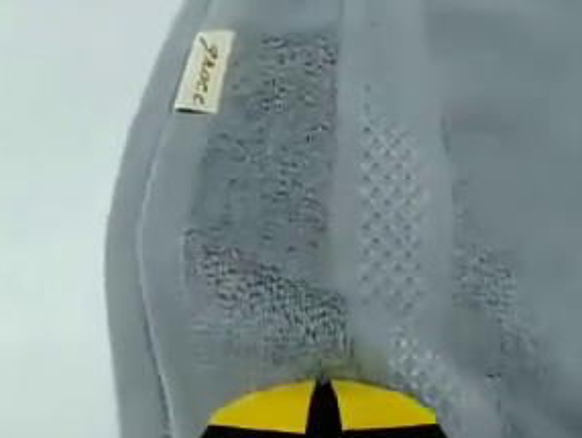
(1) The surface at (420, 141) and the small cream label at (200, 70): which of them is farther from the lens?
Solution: the small cream label at (200, 70)
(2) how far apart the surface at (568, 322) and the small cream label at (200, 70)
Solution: 0.163 m
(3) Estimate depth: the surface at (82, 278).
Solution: 0.142 m
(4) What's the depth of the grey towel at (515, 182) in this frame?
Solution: 0.133 m
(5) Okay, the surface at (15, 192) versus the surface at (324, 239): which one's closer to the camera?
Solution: the surface at (324, 239)
